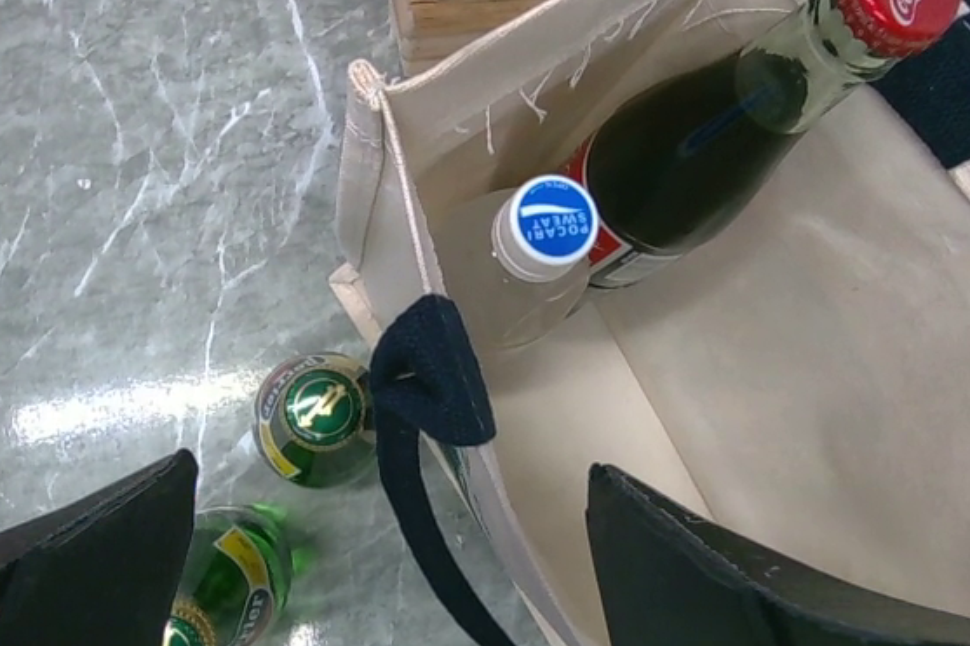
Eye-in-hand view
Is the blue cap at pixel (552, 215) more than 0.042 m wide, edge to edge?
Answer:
no
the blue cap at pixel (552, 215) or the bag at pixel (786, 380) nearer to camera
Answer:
the blue cap
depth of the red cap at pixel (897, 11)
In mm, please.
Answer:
149 mm
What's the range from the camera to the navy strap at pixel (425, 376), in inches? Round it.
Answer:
6 in
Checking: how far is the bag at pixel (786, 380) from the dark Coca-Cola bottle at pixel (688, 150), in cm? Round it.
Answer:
17 cm
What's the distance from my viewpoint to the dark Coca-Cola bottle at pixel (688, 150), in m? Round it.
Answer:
0.21 m
